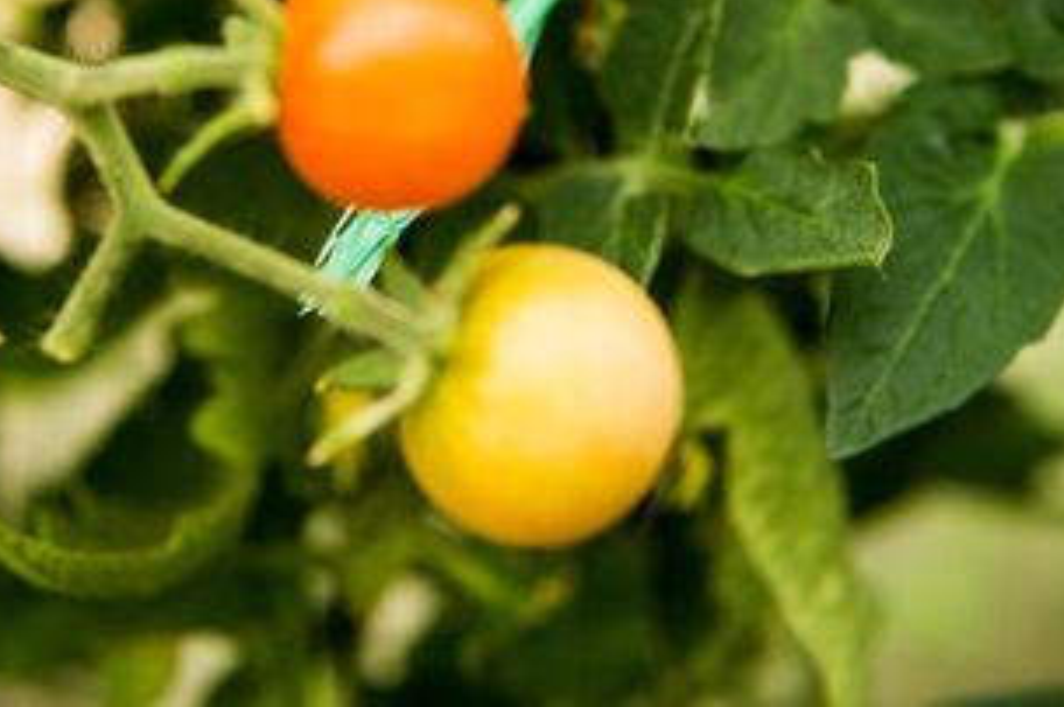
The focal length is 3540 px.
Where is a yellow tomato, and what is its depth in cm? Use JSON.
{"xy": [547, 400], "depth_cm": 36.6}
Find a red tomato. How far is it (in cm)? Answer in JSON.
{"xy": [397, 78], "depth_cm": 35.3}
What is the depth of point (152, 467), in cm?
59.9
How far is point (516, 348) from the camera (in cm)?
36.6
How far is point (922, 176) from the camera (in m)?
0.457
